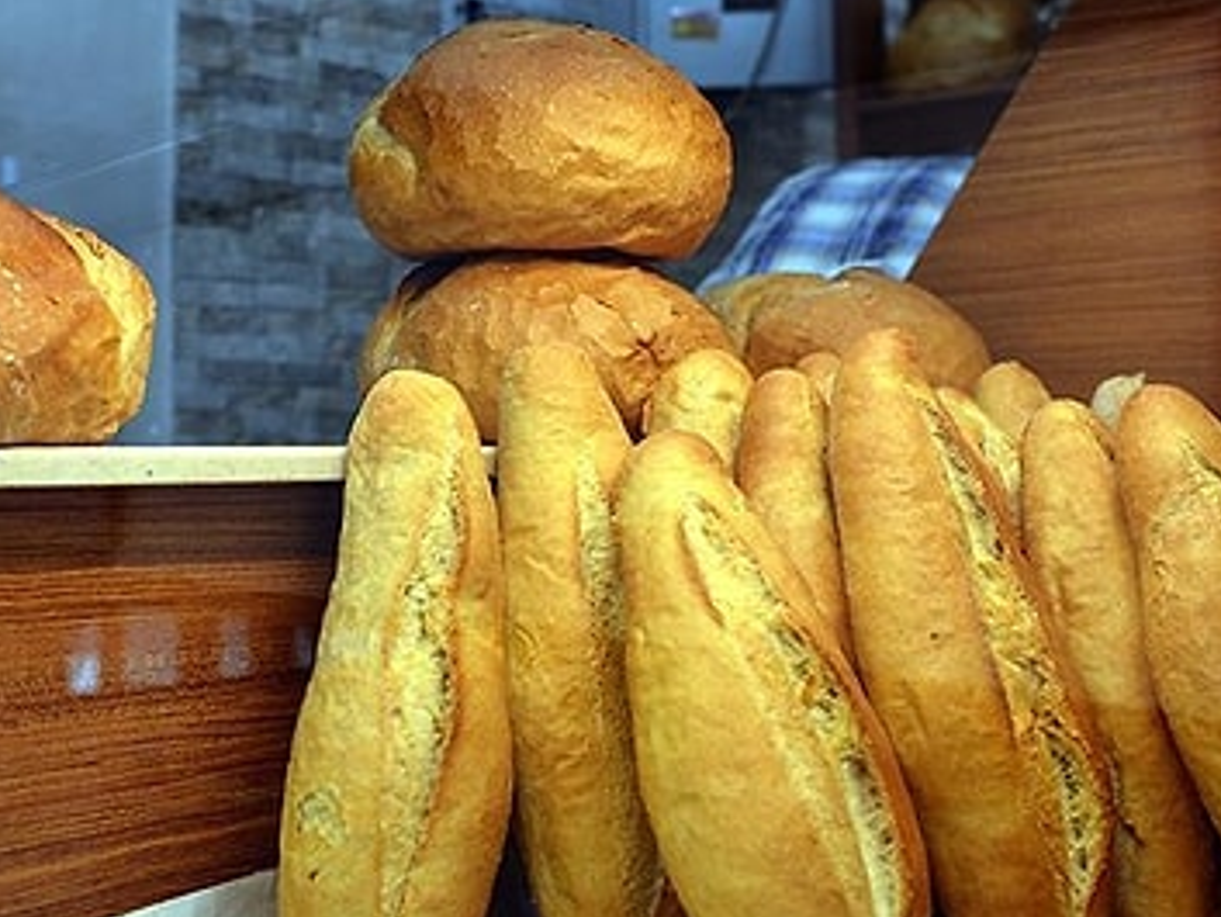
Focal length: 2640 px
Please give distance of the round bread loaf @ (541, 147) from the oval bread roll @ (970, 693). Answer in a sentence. The distance of the round bread loaf @ (541, 147) from the oval bread roll @ (970, 693) is about 0.41 meters.
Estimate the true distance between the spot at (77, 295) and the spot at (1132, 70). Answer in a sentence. A string stretched from the spot at (77, 295) to the spot at (1132, 70) would measure 0.68 meters.
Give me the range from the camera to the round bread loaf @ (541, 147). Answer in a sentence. Looking through the camera, the round bread loaf @ (541, 147) is about 1.50 meters away.
